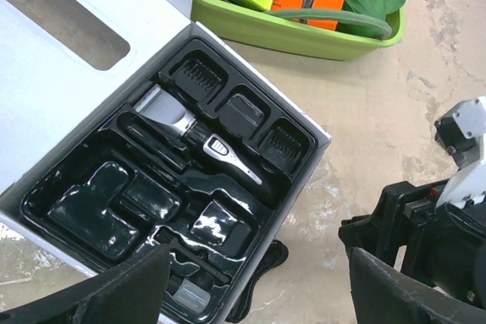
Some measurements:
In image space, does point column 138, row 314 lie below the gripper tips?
Yes.

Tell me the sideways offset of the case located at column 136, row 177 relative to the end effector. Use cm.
Seen from the wrist camera, the case located at column 136, row 177 is offset from the fingertips by 14 centimeters to the left.

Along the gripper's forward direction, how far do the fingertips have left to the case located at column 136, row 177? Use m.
The remaining forward travel before the fingers are even with the case located at column 136, row 177 is 0.16 meters.

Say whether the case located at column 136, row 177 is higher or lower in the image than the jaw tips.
In the image, the case located at column 136, row 177 appears higher than the jaw tips.

